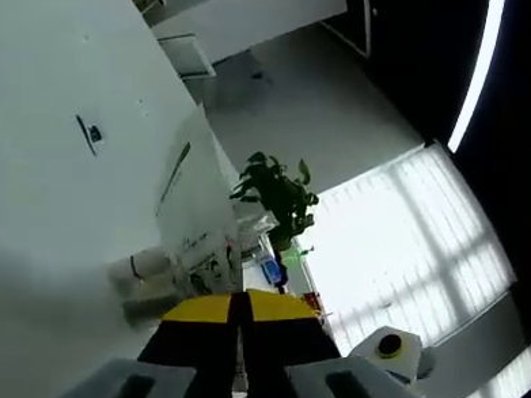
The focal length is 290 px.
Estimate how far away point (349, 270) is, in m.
2.197
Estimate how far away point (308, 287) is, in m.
2.217
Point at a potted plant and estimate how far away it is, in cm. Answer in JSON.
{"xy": [265, 185], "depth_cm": 104.7}
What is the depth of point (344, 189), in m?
2.598
